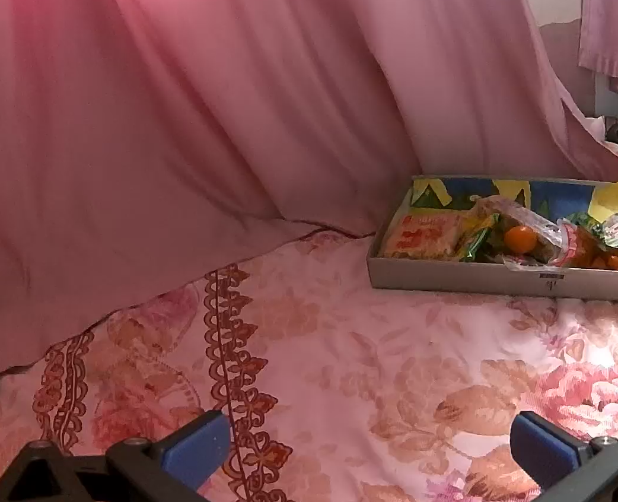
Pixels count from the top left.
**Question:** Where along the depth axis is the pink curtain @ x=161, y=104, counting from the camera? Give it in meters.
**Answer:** roughly 0.541 meters

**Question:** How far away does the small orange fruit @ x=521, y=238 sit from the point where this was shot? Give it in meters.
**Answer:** roughly 0.412 meters

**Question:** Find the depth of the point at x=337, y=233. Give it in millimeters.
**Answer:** roughly 577 millimeters

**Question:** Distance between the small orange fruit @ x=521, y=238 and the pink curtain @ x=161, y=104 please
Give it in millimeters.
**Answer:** roughly 470 millimeters

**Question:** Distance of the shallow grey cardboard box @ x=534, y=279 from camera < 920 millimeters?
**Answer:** yes

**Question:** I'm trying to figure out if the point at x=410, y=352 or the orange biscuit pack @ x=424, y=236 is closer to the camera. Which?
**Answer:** the point at x=410, y=352

